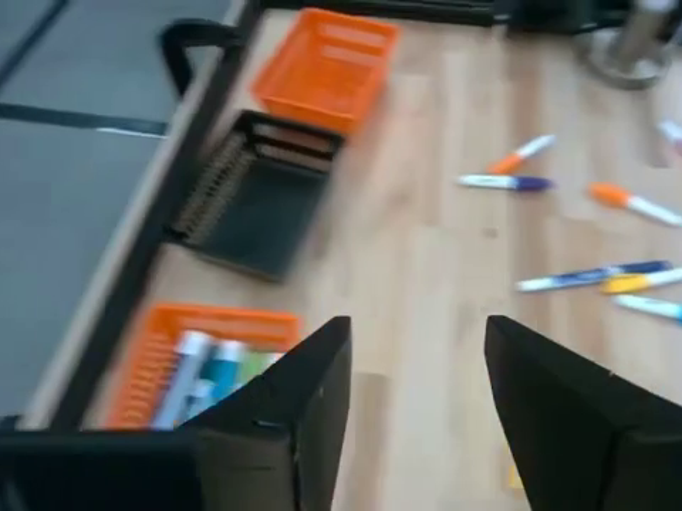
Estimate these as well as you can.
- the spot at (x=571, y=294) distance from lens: 38.7 centimetres
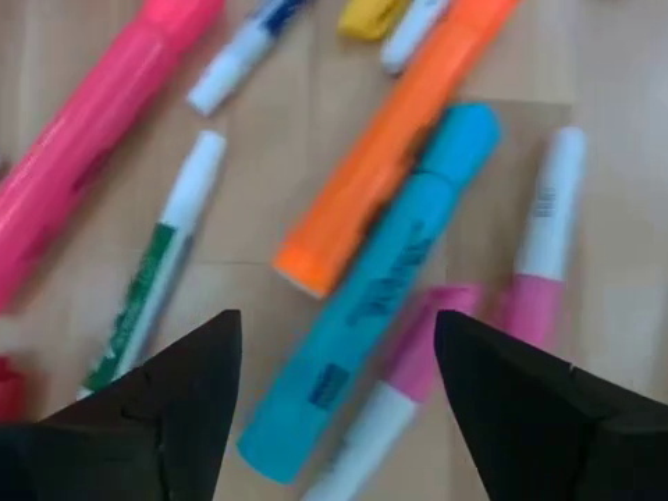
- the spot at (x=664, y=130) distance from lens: 16.1 centimetres
